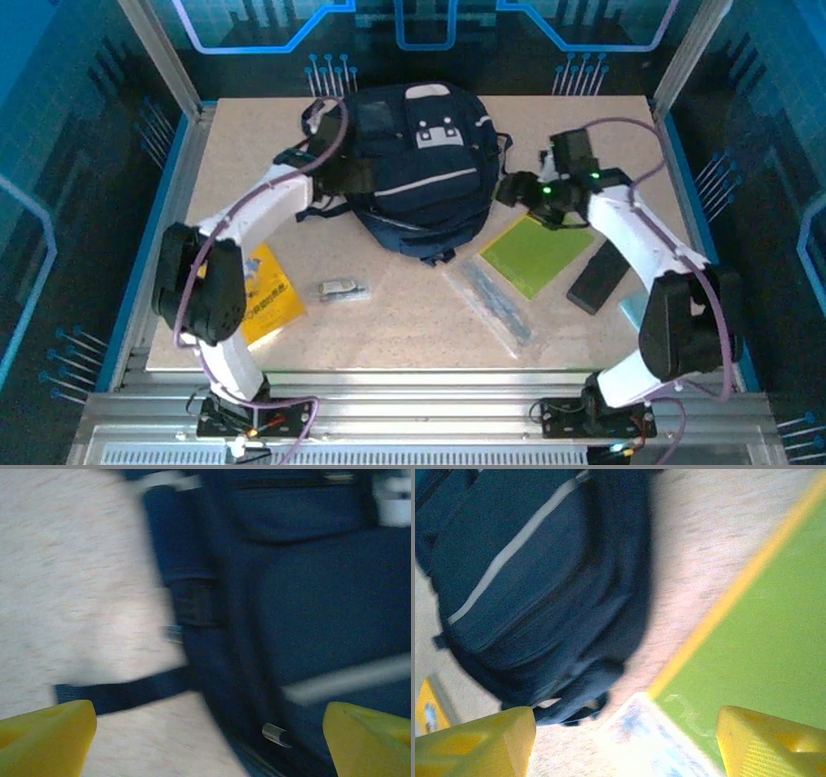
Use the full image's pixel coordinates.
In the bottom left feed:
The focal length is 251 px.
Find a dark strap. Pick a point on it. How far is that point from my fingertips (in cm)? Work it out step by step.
Where the fingertips would meet: pixel (208, 714), depth ≈ 9.3 cm
Dark strap: pixel (122, 693), depth ≈ 20.4 cm
Ahead = object depth - fingertip depth = 20.4 - 9.3 = 11.1 cm
Right of the fingertips ≈ -6.9 cm
Down from the fingertips ≈ 2.4 cm
Distance = √(ahead² + right² + down²) = √(11.1² + (-6.9)² + 2.4²) = 13.3 cm
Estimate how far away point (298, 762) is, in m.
0.159
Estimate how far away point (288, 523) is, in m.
0.180
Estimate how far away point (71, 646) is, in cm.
21.7
